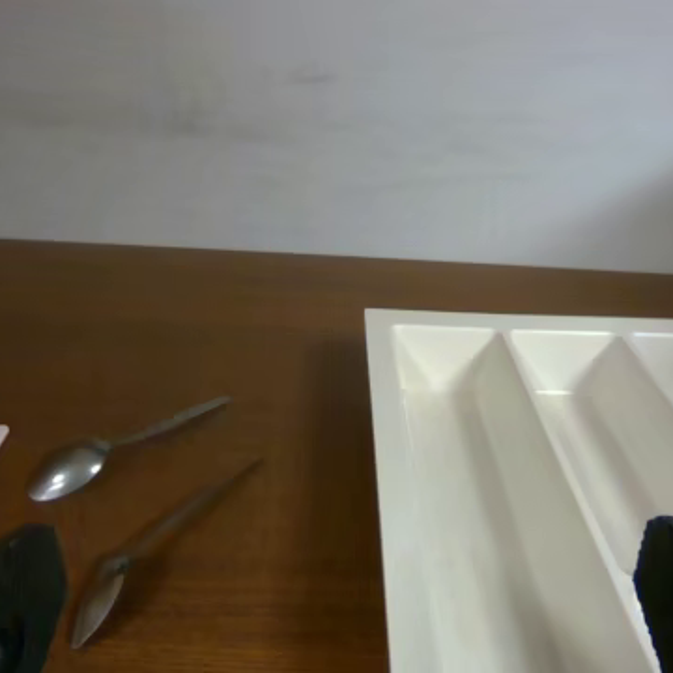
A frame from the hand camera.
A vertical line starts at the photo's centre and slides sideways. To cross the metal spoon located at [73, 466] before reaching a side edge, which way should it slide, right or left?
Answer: left
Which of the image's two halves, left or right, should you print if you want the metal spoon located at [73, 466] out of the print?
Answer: right
